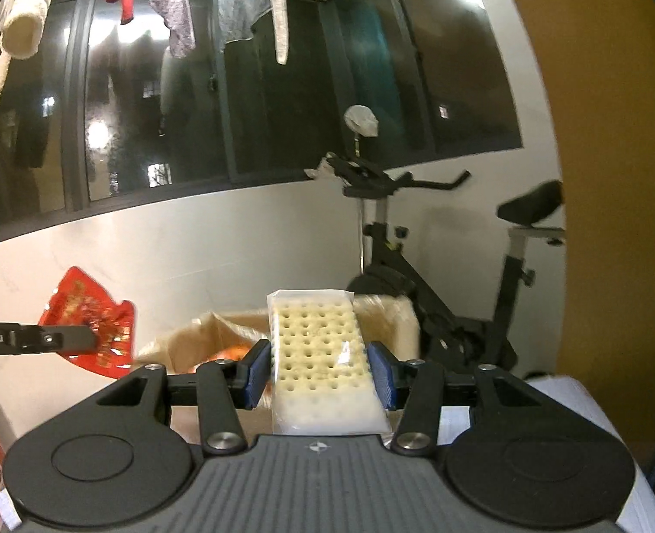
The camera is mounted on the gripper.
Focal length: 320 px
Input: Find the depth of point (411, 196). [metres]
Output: 1.479 m
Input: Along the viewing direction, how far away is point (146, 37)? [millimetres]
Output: 1162 mm
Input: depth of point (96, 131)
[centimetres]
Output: 110.2 cm
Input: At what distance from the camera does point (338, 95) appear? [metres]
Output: 1.796 m
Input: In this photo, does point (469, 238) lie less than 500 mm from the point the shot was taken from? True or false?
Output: false
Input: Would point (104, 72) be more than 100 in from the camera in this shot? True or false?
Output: false
